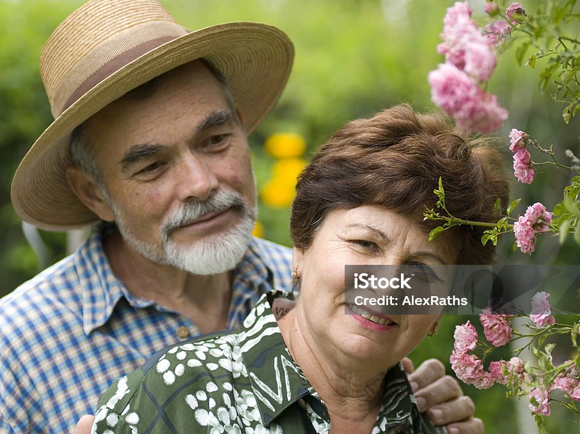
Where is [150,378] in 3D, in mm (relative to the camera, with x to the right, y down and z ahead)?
(-361, 419, 1973)

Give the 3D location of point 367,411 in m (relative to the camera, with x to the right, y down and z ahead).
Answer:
(0.22, 0.55, 2.17)

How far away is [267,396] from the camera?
197cm

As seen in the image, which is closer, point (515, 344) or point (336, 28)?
point (515, 344)

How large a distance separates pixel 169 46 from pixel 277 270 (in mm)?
1119

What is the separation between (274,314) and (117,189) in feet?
2.77

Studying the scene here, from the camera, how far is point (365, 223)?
1941mm

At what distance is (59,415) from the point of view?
2.50 m

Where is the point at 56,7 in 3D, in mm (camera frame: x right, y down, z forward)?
(-1774, -1592, 5775)

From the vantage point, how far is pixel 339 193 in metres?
2.00

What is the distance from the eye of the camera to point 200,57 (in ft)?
9.20

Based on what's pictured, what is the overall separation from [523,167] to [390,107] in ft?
2.39

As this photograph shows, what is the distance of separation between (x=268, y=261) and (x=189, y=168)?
75cm

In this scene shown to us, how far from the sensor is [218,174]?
2727 mm

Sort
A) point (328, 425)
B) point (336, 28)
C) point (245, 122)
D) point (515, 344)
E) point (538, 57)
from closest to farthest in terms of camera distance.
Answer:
point (538, 57), point (328, 425), point (245, 122), point (515, 344), point (336, 28)

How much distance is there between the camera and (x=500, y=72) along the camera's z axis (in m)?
6.34

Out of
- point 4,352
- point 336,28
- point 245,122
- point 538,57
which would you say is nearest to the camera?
point 538,57

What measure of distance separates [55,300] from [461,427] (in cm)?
146

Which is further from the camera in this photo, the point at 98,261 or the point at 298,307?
the point at 98,261

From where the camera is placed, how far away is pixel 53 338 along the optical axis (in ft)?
8.57

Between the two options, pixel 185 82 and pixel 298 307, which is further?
pixel 185 82

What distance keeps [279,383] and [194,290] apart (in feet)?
3.26

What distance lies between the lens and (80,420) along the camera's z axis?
191 centimetres
